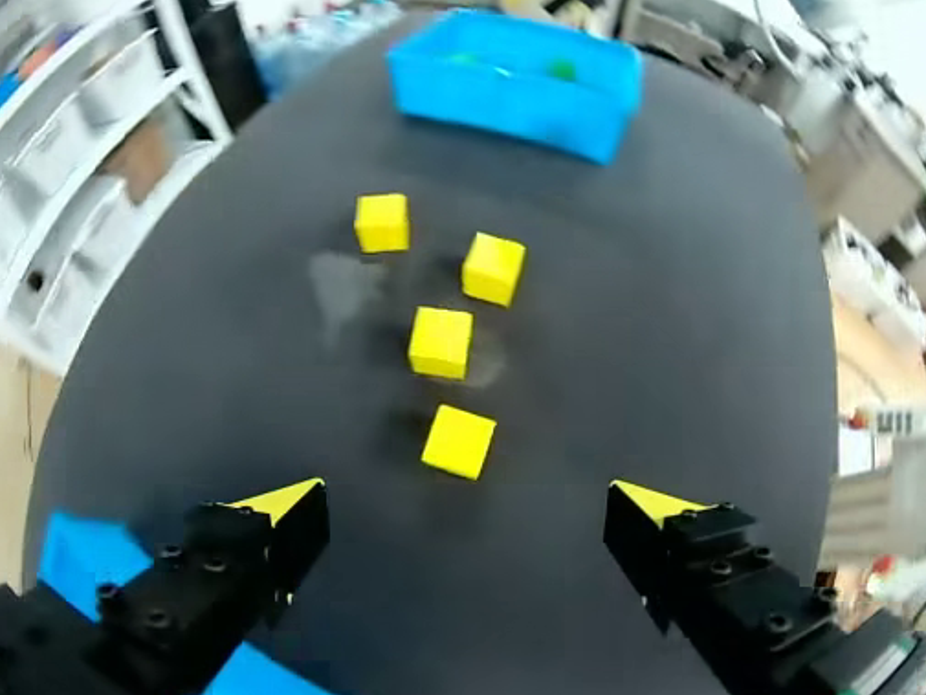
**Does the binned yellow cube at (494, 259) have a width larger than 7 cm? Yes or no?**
No

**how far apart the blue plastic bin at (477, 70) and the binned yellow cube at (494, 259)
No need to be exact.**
Approximately 19 cm

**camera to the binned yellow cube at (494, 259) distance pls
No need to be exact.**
Approximately 23 cm

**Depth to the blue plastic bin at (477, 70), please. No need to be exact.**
Approximately 27 cm

